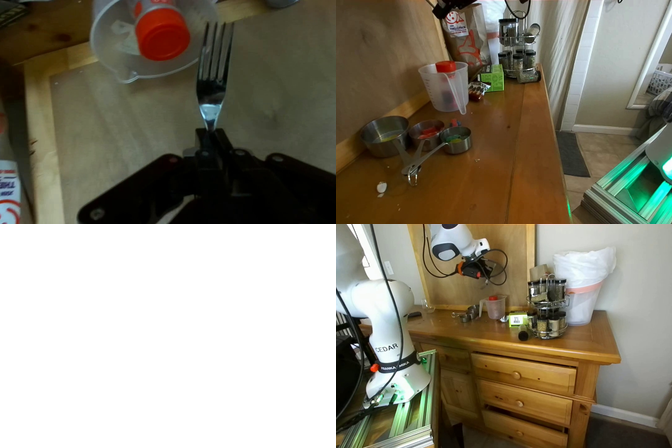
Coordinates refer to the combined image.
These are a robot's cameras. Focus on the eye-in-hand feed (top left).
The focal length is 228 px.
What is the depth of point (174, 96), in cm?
32.1
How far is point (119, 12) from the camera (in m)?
0.227
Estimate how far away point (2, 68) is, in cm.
38.5
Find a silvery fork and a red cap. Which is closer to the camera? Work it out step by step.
Silvery fork: pixel (211, 90), depth ~ 17.0 cm
Red cap: pixel (163, 34), depth ~ 21.6 cm
Compare the depths: 17.0 < 21.6
Answer: silvery fork
